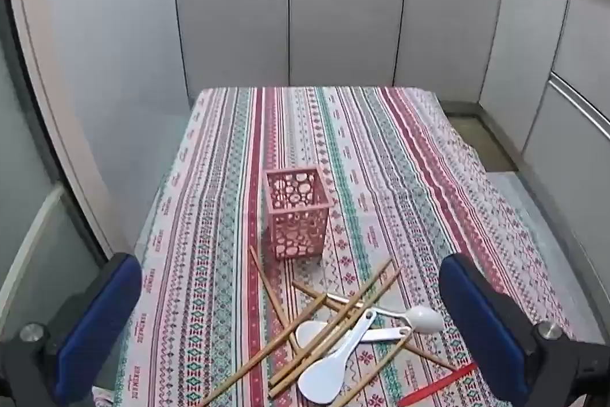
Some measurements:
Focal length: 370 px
the white spoon at <321, 381> depth (cm): 32.9
the pink basket z distance from camera (cm): 47.2
the pink basket grip opening (cm): 7.1
camera range to the striped cloth (cm): 56.6
the wooden chopstick at <308, 311> camera depth (cm): 40.1
